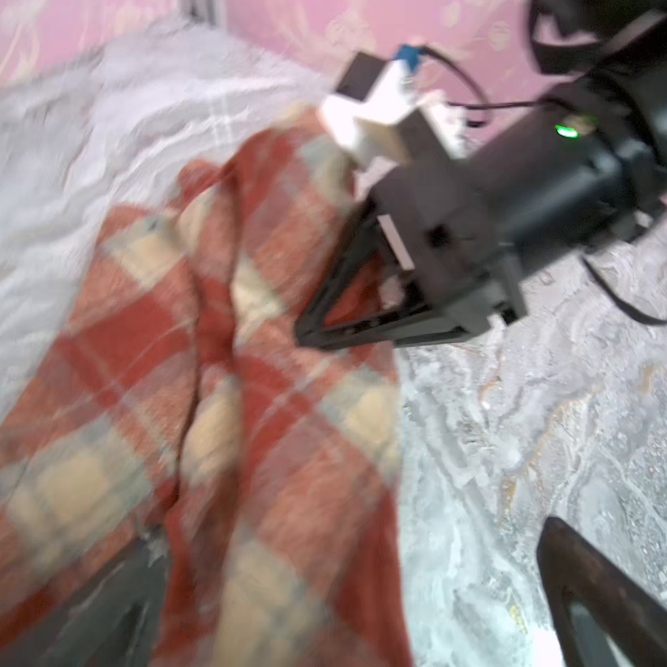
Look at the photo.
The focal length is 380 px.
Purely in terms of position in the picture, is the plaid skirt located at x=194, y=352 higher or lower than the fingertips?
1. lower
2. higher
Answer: 2. higher
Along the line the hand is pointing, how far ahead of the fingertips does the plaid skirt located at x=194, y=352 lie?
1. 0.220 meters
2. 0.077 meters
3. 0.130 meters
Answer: 3. 0.130 meters
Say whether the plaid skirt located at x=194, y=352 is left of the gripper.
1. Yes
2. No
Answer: 1. Yes
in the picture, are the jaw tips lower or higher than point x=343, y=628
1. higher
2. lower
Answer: 1. higher
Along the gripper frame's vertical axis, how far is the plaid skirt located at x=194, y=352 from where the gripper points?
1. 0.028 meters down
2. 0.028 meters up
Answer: 1. 0.028 meters down
